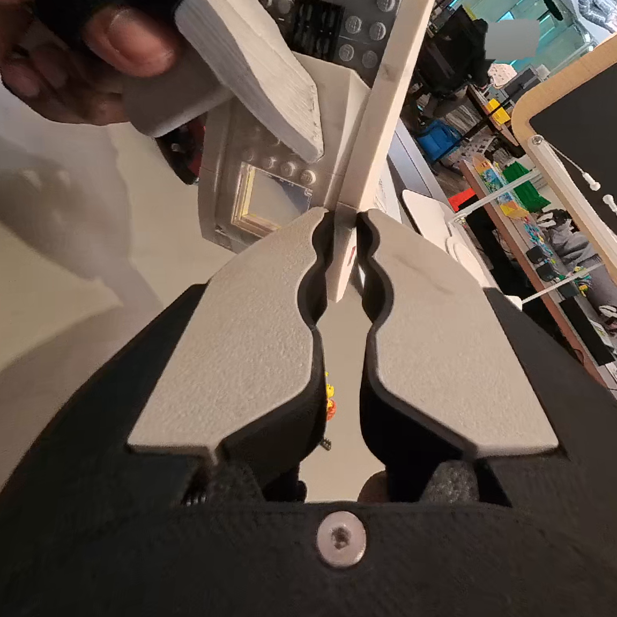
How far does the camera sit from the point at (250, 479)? 6.5 centimetres
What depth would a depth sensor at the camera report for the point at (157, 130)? 14.2 centimetres
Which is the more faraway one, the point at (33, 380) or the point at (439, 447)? the point at (33, 380)
